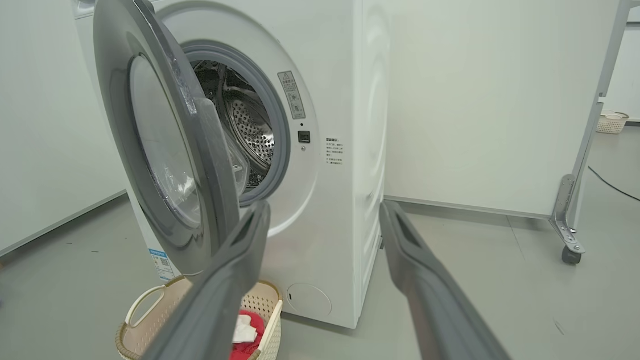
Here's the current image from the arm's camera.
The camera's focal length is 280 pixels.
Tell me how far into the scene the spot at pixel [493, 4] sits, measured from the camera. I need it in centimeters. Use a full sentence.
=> The distance from the camera to the spot at pixel [493, 4] is 83.1 centimeters.
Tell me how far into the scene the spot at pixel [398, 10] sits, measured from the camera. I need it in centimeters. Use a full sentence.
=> The distance from the camera to the spot at pixel [398, 10] is 90.3 centimeters.
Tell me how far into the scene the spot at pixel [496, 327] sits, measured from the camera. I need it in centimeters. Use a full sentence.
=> The distance from the camera to the spot at pixel [496, 327] is 57.1 centimeters.
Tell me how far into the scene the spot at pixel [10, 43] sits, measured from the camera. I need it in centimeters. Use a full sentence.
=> The distance from the camera to the spot at pixel [10, 43] is 89.8 centimeters.
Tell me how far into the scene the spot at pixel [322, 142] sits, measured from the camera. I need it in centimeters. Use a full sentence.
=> The distance from the camera to the spot at pixel [322, 142] is 45.3 centimeters.
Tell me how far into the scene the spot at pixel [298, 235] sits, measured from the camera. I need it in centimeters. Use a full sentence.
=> The distance from the camera to the spot at pixel [298, 235] is 53.2 centimeters.
